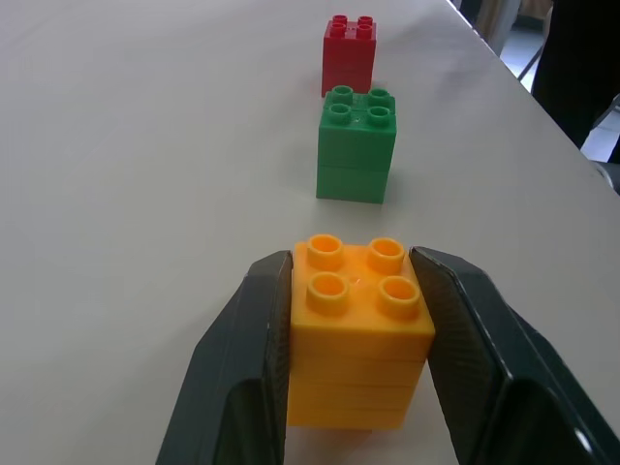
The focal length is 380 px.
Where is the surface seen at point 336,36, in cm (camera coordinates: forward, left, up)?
(22.4, -1.6, 11.7)

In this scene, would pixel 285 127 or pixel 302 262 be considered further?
pixel 285 127

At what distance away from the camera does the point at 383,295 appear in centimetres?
8.1

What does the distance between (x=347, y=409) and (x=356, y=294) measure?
0.03 meters

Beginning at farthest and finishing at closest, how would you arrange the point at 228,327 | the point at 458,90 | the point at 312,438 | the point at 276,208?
1. the point at 458,90
2. the point at 276,208
3. the point at 312,438
4. the point at 228,327

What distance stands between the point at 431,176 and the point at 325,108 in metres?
0.06

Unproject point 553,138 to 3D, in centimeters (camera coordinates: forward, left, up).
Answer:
(21.3, -13.8, 5.4)

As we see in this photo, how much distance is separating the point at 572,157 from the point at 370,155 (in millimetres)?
122

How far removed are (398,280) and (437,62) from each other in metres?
0.26

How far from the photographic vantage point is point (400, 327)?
0.08m

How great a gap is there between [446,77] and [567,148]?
0.10m

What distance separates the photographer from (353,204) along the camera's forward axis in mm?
171

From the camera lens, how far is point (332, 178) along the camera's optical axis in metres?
0.17

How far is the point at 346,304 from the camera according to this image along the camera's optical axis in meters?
0.08

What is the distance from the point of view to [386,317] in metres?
0.08

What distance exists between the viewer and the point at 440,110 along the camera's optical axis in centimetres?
23.3

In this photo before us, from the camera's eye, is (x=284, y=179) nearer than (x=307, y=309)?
No

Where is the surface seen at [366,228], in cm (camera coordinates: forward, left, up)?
(16.0, -2.4, 0.2)

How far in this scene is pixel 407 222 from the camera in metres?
0.16

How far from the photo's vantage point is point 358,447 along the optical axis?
9.2 cm

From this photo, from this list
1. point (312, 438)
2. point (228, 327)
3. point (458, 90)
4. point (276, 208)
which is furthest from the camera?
point (458, 90)

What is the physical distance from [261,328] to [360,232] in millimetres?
100

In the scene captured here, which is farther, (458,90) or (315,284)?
(458,90)
